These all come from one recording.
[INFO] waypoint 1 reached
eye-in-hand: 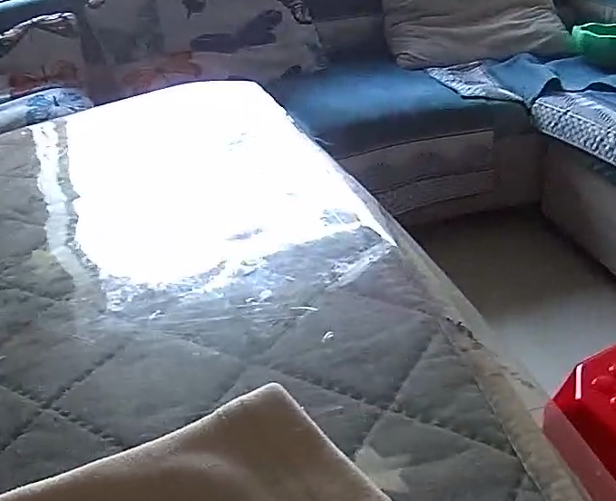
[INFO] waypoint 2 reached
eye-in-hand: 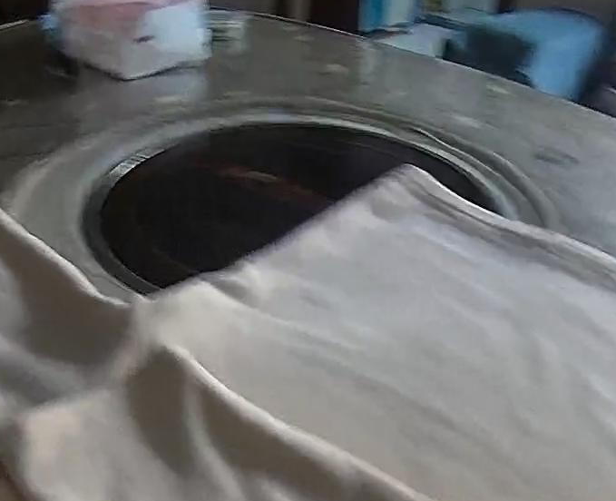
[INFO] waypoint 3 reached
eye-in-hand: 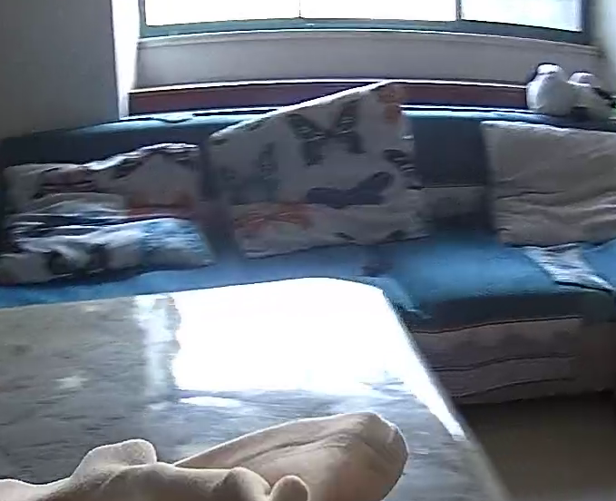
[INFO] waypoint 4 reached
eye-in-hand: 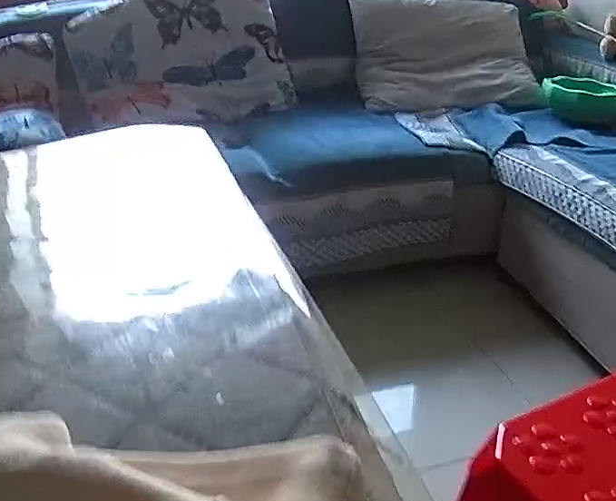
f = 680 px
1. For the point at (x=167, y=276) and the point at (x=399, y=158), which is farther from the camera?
The point at (x=399, y=158).
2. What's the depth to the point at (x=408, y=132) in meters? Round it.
Approximately 1.8 m.
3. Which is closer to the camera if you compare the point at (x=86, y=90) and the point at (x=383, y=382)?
The point at (x=383, y=382).
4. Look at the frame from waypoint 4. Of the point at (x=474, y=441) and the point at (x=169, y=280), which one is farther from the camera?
The point at (x=474, y=441).
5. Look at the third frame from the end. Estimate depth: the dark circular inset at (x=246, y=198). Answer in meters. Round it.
Approximately 0.4 m.
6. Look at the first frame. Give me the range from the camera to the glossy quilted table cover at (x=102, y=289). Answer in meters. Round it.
Approximately 0.3 m.
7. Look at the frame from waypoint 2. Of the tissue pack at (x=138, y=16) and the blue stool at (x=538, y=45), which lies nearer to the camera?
The tissue pack.
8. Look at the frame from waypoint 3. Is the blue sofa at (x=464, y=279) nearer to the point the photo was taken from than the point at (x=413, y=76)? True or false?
True.
